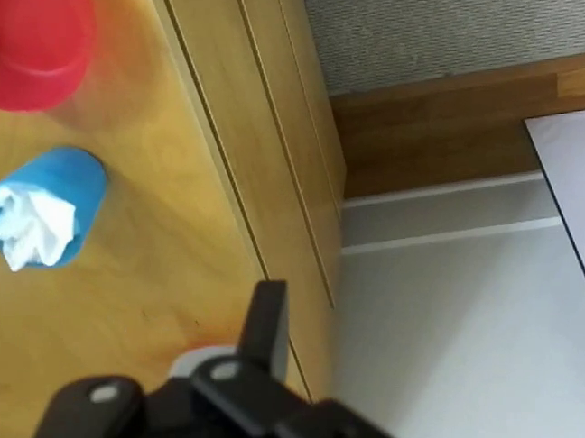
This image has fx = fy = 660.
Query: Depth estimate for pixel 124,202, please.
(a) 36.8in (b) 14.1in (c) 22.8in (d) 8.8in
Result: c
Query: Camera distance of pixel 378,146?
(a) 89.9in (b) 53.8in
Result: b
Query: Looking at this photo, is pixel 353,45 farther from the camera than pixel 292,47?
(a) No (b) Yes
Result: b
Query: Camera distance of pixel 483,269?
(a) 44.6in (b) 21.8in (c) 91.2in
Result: a
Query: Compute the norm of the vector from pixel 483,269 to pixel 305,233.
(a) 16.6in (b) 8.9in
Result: a
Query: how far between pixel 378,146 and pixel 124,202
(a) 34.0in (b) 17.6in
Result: a
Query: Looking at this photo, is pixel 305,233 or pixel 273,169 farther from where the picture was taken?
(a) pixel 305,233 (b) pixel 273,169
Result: a
